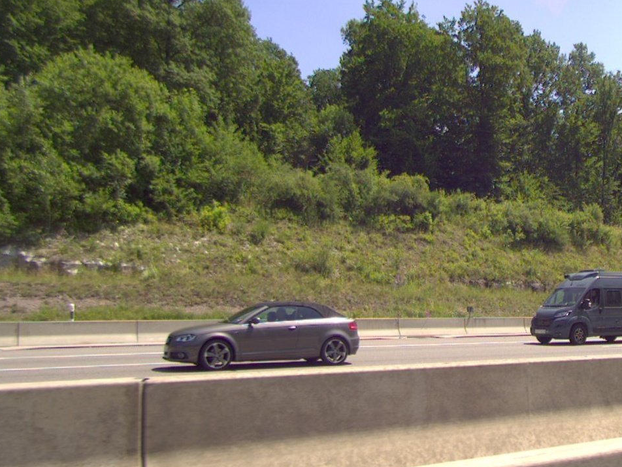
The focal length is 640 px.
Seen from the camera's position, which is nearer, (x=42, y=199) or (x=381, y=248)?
(x=42, y=199)

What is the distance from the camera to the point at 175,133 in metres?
36.3

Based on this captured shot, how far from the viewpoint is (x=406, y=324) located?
1510 centimetres

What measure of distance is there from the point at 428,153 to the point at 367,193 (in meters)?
16.9

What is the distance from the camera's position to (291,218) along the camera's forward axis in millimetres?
38062

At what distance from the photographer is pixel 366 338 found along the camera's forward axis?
1478 centimetres

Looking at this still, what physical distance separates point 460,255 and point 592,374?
112 ft

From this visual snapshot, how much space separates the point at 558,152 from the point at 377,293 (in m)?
45.7

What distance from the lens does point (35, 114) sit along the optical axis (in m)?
33.4

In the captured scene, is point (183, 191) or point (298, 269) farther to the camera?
point (183, 191)

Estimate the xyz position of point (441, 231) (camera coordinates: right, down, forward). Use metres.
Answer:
(8.44, -0.16, 40.98)

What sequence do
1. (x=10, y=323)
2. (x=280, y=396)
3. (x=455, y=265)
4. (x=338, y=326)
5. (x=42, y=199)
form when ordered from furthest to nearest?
(x=455, y=265) > (x=42, y=199) > (x=10, y=323) > (x=338, y=326) > (x=280, y=396)

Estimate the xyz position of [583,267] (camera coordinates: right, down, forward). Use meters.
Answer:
(18.47, 2.14, 41.41)

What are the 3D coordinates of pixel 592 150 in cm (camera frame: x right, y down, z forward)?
(3424, -997, 7475)

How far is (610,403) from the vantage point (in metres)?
5.45

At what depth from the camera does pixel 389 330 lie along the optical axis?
15.1 metres

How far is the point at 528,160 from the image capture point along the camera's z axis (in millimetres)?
68672

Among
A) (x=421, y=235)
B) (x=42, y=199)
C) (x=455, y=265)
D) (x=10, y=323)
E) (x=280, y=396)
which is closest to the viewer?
(x=280, y=396)

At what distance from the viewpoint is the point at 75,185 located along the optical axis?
32.2 meters

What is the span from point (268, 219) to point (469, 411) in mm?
32638

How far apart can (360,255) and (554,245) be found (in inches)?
631

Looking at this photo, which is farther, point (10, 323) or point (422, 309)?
point (422, 309)

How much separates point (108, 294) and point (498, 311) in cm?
1921
